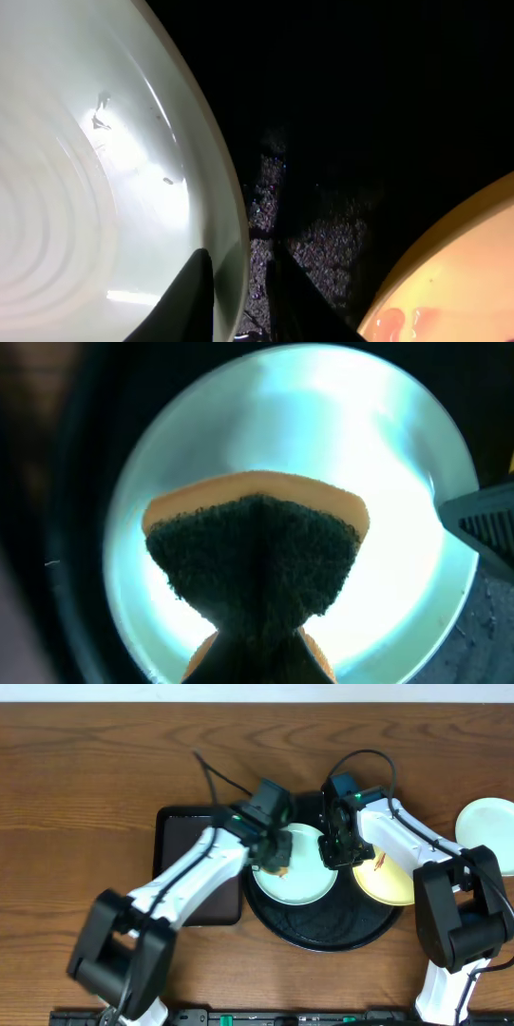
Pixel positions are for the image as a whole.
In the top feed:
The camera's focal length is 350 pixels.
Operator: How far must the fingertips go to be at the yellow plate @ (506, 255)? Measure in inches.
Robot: Measured from the fingertips, the yellow plate @ (506, 255) is 2.9 inches away.
